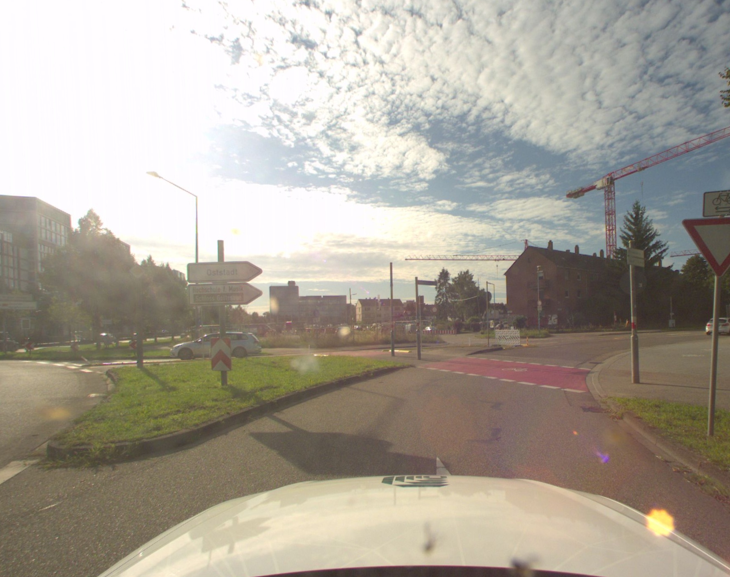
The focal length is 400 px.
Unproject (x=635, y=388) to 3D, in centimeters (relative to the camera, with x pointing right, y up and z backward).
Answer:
(620, -223, -830)

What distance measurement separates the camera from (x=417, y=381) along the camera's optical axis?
1060 cm

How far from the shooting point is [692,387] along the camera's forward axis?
796cm

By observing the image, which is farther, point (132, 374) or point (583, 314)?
point (583, 314)

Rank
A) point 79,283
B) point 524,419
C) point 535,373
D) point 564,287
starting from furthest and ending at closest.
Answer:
point 564,287, point 79,283, point 535,373, point 524,419

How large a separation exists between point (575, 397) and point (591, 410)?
1223 mm

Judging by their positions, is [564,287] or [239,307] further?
[564,287]

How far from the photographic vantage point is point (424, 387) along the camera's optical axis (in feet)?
30.7

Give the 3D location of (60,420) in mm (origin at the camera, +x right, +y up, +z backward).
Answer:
(-5310, -2329, -7517)

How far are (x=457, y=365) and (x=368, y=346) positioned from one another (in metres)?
13.9

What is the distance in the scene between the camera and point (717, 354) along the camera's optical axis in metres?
14.5

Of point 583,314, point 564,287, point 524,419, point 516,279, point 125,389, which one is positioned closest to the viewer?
point 524,419

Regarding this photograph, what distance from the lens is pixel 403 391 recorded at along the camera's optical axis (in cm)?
879

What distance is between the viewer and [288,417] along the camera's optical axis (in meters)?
6.81

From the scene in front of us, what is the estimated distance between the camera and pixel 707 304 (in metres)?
63.3

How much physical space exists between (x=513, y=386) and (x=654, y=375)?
4.55 meters

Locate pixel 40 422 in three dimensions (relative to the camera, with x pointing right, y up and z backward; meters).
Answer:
(-5.50, -2.30, -7.34)

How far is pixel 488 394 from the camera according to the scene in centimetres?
827

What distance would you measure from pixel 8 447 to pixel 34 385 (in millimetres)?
8563

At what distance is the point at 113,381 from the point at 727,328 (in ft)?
141

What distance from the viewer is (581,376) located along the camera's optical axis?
1069cm

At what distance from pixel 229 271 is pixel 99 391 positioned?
196 inches

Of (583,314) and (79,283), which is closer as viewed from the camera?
(79,283)
